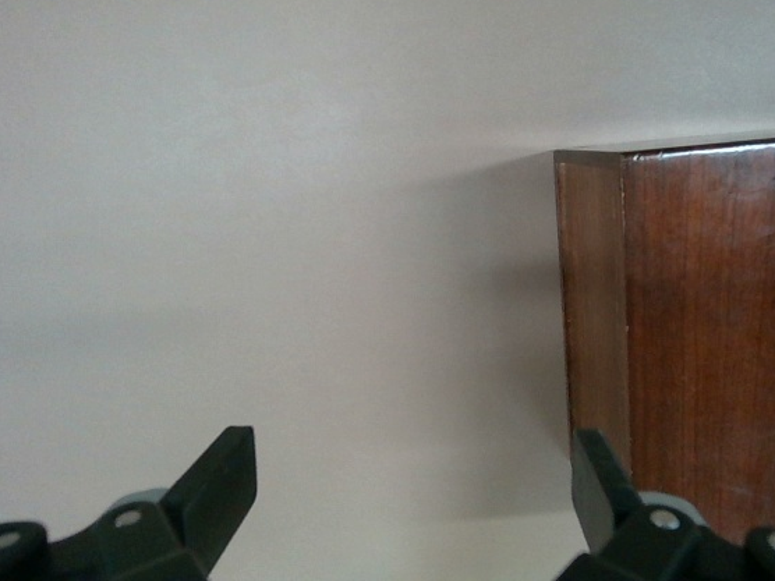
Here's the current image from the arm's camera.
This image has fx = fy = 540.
Up or down, and how much, to bring the fingers in line with the wooden box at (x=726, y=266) in the wrist camera picture in cm? A rough figure will do. Answer in JSON. Count up as positive.
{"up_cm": 4}
Test item: indicate whether the wooden box is located left or right of the gripper. Answer in JSON.
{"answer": "right"}
Estimate how much forward motion is left before the fingertips come level with the wooden box. Measure in cm. A rough figure will do. Answer in JSON.
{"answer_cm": 18}
